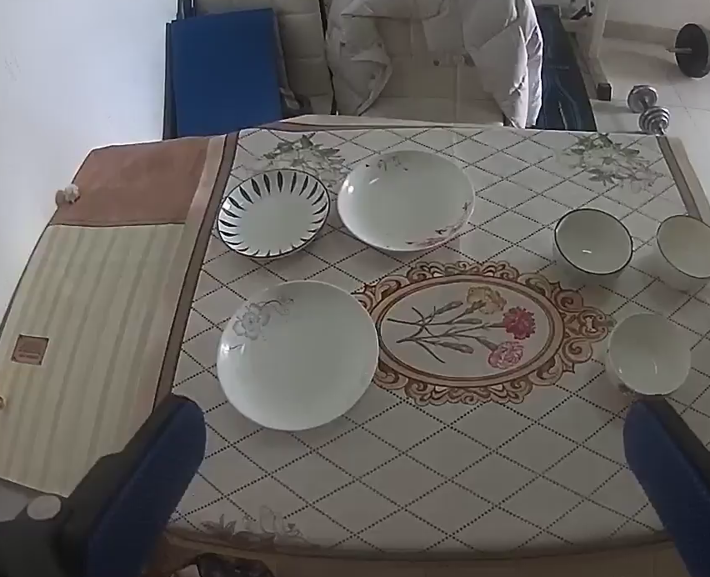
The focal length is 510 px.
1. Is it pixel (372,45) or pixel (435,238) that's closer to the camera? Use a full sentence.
For pixel (372,45) versus pixel (435,238), closer to the camera is pixel (435,238).
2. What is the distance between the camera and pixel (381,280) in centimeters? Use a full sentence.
From the viewpoint of this photo, pixel (381,280) is 66.3 centimetres away.
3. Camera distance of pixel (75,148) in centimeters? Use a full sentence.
The camera sees pixel (75,148) at a depth of 87.7 centimetres.
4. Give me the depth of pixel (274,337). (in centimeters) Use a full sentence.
Pixel (274,337) is at a depth of 63.4 centimetres.
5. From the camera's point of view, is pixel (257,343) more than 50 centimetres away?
yep
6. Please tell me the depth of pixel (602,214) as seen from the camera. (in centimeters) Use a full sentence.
The camera sees pixel (602,214) at a depth of 65.8 centimetres.
